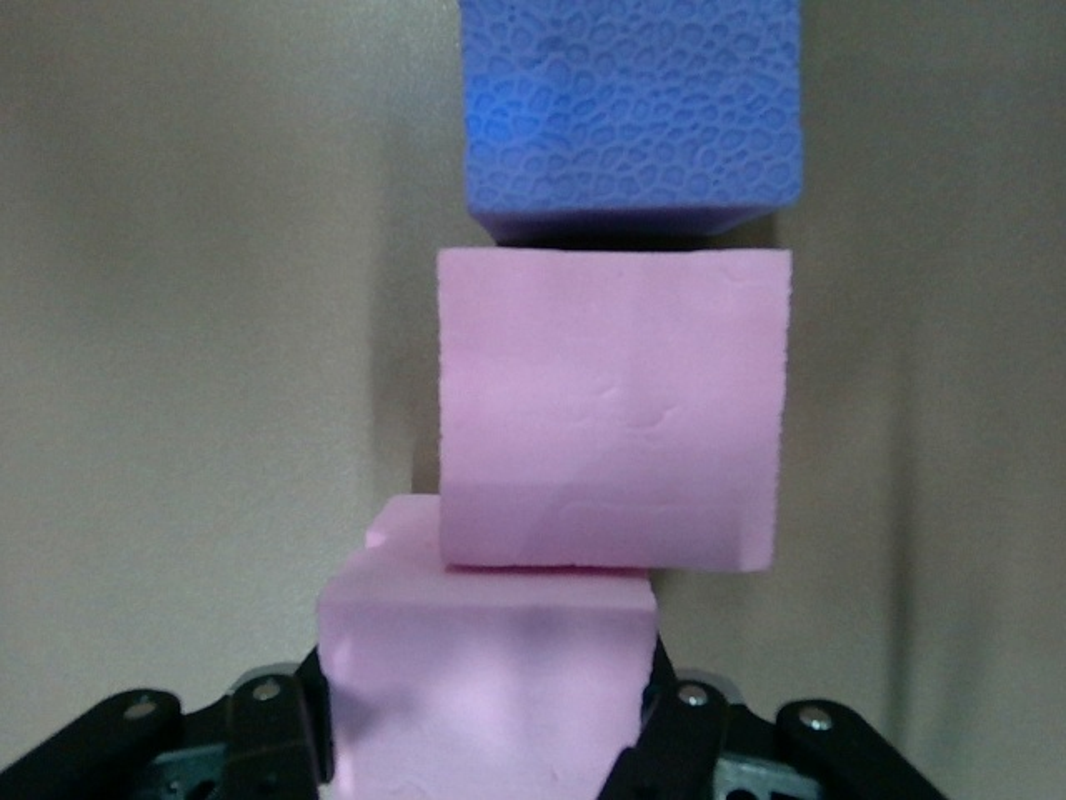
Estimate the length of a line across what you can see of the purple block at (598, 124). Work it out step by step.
Real size ≈ 5.7 cm
Opposite edges: (465, 124), (800, 124)
Size in the image = 800 − 465 = 335 px
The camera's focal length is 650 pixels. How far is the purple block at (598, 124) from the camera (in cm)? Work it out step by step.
Depth = focal length × real size / size in the image = 650 × 5.7 / 335 = 11.1 cm
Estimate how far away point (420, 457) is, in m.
0.180
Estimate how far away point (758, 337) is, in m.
0.114
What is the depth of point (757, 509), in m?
0.119
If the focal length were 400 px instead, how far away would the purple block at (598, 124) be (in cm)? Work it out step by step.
Depth = focal length × real size / size in the image = 400 × 5.7 / 335 = 6.8 cm
